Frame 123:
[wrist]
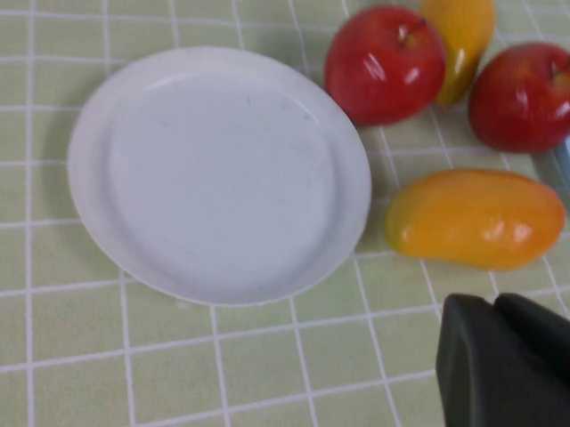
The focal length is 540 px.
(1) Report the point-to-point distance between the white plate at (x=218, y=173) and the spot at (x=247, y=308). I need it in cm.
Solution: Best guess: 8.9 cm.
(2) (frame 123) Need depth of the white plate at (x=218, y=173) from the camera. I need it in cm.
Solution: Estimated at 34.5 cm.
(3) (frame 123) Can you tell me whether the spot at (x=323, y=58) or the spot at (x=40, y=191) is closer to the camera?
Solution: Should be the spot at (x=40, y=191).
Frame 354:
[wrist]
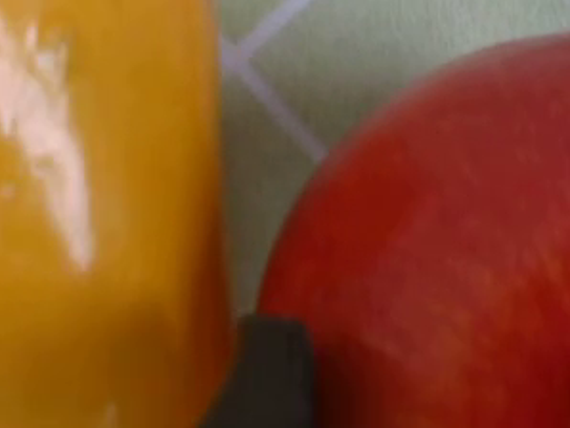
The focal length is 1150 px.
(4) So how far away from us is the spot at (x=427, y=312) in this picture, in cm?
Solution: Its depth is about 10.6 cm.
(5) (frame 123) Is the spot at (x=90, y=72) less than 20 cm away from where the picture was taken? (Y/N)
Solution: N.
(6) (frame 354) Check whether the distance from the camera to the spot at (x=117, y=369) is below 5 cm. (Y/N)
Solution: N.
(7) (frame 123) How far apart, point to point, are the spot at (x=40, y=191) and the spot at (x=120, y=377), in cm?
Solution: That's roughly 11.8 cm.
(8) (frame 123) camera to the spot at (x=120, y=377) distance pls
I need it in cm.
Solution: Roughly 28.3 cm from the viewpoint.
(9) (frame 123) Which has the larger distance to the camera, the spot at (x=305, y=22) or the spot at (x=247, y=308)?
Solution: The more distant is the spot at (x=305, y=22).
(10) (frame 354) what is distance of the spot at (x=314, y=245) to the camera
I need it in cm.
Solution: Approximately 11.7 cm.
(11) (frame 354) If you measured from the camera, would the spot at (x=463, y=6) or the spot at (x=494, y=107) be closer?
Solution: Going with the spot at (x=494, y=107).
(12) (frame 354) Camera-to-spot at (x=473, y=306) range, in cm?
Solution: I'd estimate 10.5 cm.
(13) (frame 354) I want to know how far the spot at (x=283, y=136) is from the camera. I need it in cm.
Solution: That's 17.7 cm.
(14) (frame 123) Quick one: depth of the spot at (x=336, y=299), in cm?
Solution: 33.0 cm or so.
